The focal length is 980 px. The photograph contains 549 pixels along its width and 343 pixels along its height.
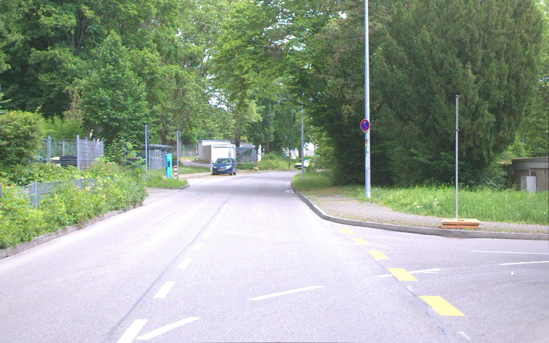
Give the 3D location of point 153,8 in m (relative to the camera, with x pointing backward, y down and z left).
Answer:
(-78.13, -12.67, 9.52)

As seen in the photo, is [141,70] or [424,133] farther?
[141,70]

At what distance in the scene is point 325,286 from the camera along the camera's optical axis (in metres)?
12.3

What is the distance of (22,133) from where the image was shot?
43347mm

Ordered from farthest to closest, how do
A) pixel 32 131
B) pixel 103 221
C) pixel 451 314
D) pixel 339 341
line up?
pixel 32 131 > pixel 103 221 > pixel 451 314 > pixel 339 341

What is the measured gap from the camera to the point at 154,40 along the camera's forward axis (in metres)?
78.6

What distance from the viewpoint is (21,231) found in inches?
618

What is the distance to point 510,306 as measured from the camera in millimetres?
10931

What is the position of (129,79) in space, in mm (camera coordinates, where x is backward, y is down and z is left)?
(-56186, -5051, 8227)

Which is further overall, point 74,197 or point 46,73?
point 46,73

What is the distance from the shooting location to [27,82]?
2773 inches

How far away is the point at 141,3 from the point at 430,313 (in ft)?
229

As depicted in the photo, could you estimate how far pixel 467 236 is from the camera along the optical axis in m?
21.8

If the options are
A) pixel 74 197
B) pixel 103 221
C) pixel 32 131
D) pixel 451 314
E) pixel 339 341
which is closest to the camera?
pixel 339 341

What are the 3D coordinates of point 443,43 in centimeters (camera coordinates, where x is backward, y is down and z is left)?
(-3418, -432, -596)

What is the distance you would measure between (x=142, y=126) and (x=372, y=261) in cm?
4235

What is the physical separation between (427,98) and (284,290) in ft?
81.2

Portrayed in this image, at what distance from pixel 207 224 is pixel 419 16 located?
15634 millimetres

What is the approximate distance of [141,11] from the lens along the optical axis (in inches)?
2752

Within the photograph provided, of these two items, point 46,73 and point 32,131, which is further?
point 46,73

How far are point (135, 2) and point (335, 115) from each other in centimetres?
2912

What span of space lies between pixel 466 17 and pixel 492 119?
3.64 meters

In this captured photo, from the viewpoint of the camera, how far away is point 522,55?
33.8 m
